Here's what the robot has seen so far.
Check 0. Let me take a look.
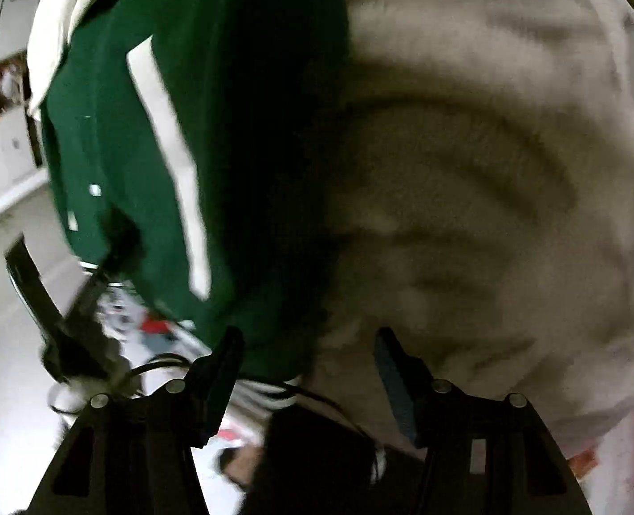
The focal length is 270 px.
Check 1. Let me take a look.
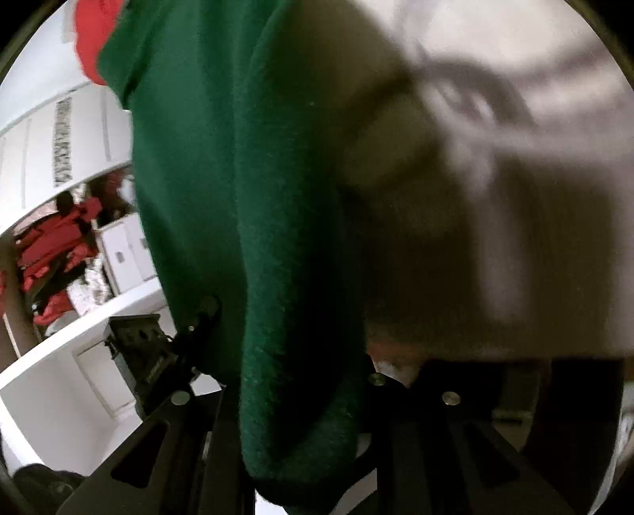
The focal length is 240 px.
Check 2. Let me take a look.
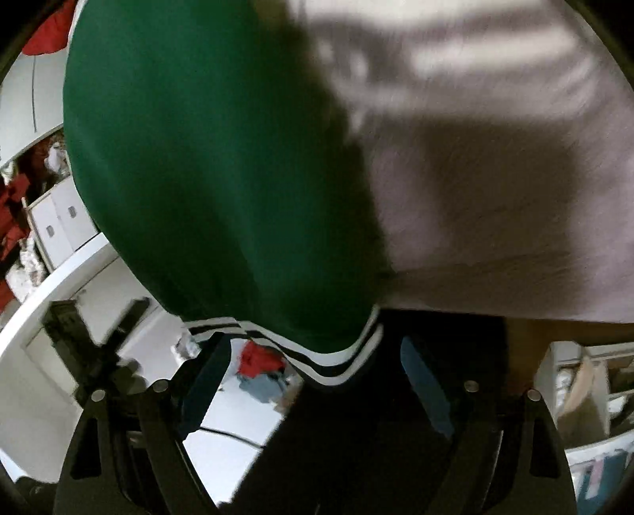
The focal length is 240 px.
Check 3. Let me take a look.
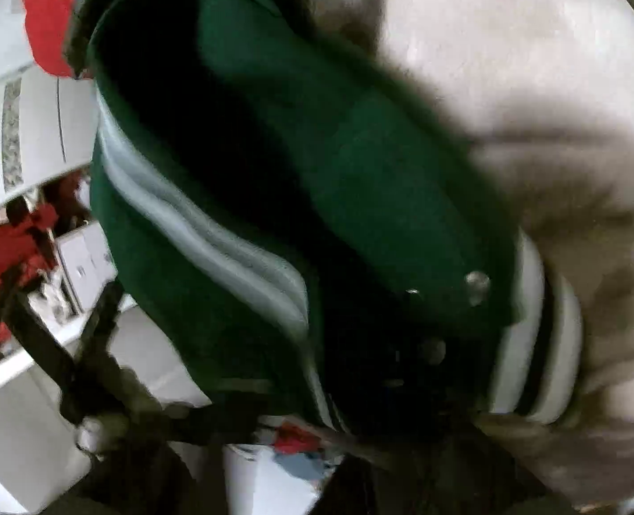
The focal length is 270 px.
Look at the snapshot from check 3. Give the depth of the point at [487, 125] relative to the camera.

103 millimetres

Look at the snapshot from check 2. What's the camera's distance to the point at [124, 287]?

2089 millimetres

